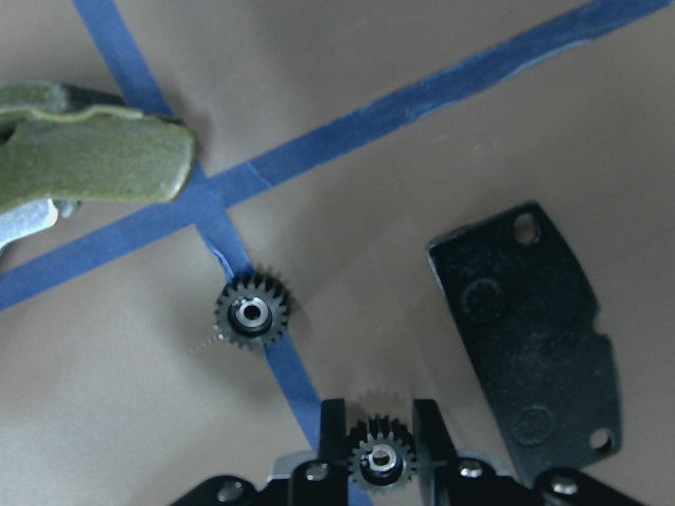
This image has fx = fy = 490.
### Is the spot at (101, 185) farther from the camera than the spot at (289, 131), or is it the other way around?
spot at (289, 131)

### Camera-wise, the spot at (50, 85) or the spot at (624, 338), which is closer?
spot at (50, 85)

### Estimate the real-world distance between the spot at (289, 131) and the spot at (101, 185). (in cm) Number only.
5.3

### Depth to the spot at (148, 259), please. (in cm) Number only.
14.8

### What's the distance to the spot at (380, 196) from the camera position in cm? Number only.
14.7

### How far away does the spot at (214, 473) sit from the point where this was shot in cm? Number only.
16.6

